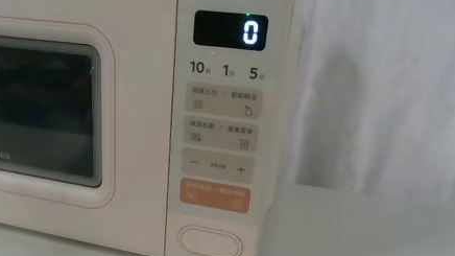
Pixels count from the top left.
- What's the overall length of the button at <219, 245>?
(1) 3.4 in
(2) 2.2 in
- (2) 2.2 in
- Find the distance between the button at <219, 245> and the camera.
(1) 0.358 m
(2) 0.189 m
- (1) 0.358 m
